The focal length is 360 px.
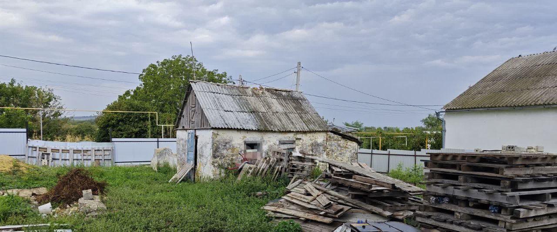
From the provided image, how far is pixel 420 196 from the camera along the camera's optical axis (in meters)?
11.8

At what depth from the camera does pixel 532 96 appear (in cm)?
1392

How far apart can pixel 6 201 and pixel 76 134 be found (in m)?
26.9

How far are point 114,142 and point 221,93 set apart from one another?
25.5ft

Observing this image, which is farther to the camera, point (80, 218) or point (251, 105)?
point (251, 105)

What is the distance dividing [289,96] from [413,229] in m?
12.1

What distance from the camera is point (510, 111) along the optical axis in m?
14.6

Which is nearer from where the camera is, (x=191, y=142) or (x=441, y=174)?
(x=441, y=174)

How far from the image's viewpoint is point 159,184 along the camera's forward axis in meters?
13.2

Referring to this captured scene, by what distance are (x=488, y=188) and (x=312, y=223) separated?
384 cm

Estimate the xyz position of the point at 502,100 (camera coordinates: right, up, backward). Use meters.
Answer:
(9.18, 0.62, -14.80)

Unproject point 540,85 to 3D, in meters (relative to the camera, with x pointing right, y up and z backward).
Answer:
(10.46, 1.23, -14.42)

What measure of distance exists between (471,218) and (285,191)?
5.60 m

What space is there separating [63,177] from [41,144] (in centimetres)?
815

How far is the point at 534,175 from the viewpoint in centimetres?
722

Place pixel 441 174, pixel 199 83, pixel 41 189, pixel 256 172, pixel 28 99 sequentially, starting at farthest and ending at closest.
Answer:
pixel 28 99 → pixel 199 83 → pixel 256 172 → pixel 41 189 → pixel 441 174

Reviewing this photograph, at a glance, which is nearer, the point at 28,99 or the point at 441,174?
the point at 441,174

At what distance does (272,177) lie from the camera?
13172mm

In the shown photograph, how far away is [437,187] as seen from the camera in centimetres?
767

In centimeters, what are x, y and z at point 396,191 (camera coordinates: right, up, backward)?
(295, -190, -905)

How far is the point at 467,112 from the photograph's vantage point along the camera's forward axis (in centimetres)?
1627

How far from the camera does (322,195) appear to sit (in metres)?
9.72

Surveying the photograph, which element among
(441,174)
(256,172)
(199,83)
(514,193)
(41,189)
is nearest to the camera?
(514,193)
